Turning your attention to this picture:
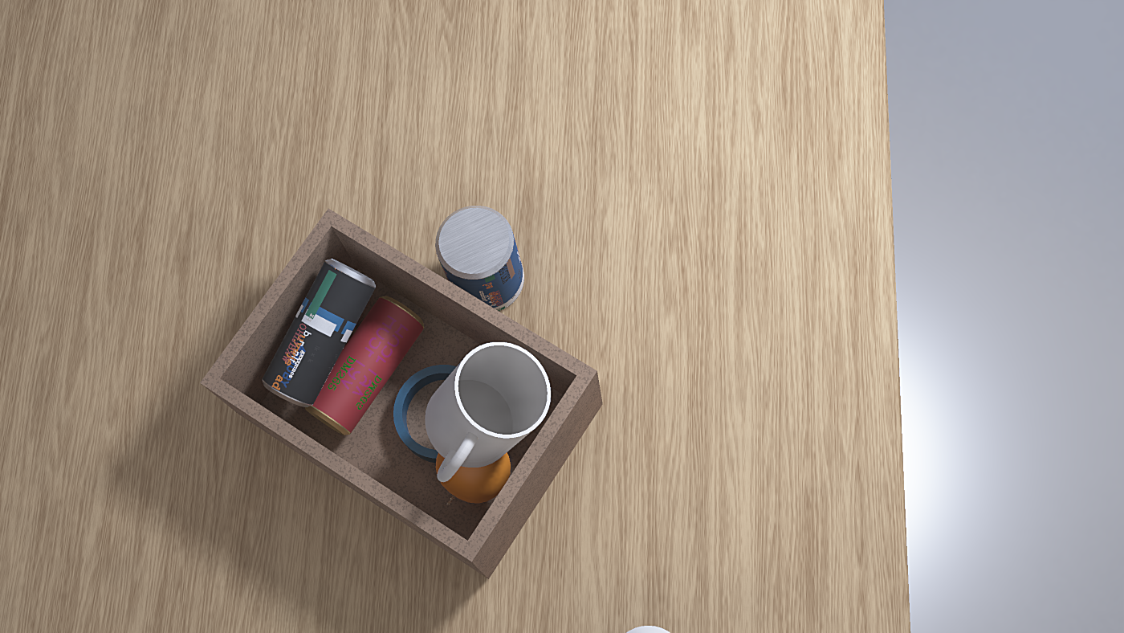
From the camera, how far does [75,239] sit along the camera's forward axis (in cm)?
141.2

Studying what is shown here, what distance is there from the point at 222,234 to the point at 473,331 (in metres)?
0.299

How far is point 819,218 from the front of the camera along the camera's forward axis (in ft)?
4.468

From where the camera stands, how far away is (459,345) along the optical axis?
1344mm

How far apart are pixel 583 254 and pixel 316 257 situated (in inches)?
10.61

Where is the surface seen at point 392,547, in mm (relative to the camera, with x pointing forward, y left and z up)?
(1289, 161, -220)

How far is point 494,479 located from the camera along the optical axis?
4.029 ft

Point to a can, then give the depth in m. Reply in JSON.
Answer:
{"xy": [318, 333], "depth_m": 1.244}

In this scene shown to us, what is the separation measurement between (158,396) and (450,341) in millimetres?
298

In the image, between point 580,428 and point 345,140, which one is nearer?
point 580,428

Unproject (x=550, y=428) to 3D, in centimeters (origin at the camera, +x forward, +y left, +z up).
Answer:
(119.1, 1.0, -9.9)

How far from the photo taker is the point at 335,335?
125.1cm

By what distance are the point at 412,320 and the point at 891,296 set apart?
0.470m

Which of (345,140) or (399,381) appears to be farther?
(345,140)

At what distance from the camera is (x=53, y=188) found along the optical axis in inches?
56.38

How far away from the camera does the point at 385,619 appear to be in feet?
4.162

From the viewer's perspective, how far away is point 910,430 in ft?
6.282

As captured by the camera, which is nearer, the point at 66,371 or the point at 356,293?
the point at 356,293
